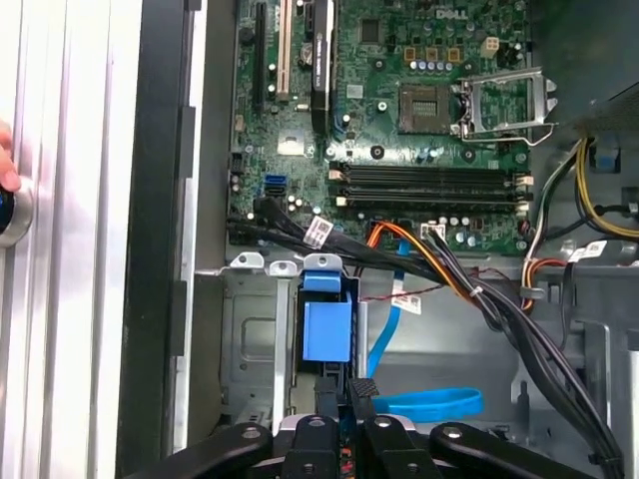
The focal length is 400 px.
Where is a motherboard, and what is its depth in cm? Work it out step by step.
Pixel: (380, 110)
Edge pixels: (234, 113), (526, 128)
Apparent span = √((526 - 234)² + (128 - 113)²) = 292 px
Actual span ≈ 23.3 cm
Distance = focal length · actual span / apparent span = 400 · 23.3 / 292 = 31.9 cm
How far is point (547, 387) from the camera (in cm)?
21.1
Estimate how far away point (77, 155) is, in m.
0.35
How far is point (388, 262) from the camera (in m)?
0.26
